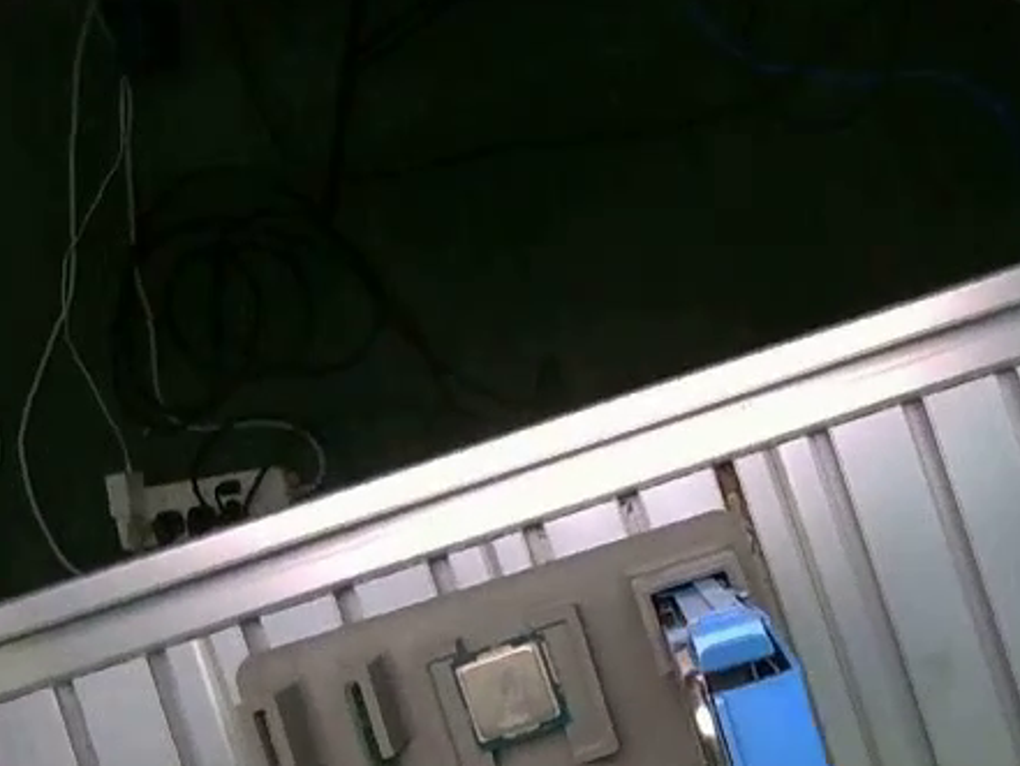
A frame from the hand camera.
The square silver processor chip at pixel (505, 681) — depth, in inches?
I'd estimate 13.5 inches.
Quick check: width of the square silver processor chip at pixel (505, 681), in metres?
About 0.032 metres.
